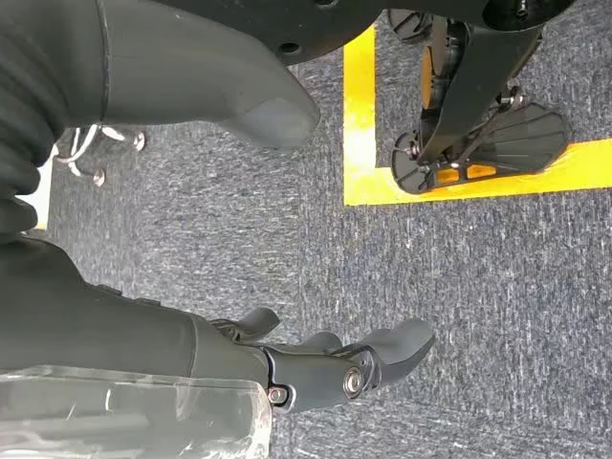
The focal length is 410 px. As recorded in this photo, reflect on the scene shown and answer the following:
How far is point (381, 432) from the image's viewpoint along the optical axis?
0.651 meters

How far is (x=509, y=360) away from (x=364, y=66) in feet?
1.719

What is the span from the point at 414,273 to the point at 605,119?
0.323m

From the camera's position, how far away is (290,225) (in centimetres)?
79.2

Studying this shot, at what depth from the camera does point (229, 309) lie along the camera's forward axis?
87.5 cm

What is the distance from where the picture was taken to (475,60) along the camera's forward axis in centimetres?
29.7

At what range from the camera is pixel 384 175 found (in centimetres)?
68.0

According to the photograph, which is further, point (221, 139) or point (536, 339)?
point (221, 139)

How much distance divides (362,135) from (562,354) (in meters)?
0.443

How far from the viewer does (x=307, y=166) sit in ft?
2.547

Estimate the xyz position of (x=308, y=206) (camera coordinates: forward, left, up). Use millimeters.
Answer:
(768, -5, 43)

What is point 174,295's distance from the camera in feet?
3.242

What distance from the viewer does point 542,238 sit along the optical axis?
532mm

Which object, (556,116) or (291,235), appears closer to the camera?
(556,116)

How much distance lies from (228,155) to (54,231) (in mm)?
842

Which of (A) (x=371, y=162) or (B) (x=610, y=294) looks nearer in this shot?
(B) (x=610, y=294)

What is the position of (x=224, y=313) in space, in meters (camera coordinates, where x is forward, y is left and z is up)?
(0.885, 0.174, -0.179)

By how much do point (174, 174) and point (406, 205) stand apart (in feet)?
2.009

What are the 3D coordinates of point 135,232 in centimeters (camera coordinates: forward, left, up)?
(110.5, 45.1, -0.9)

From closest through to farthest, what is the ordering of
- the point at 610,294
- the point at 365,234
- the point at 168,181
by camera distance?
1. the point at 610,294
2. the point at 365,234
3. the point at 168,181

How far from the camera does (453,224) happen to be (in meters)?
0.605

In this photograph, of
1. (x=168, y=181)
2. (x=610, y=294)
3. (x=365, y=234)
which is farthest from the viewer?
(x=168, y=181)

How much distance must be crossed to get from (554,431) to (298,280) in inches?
17.83
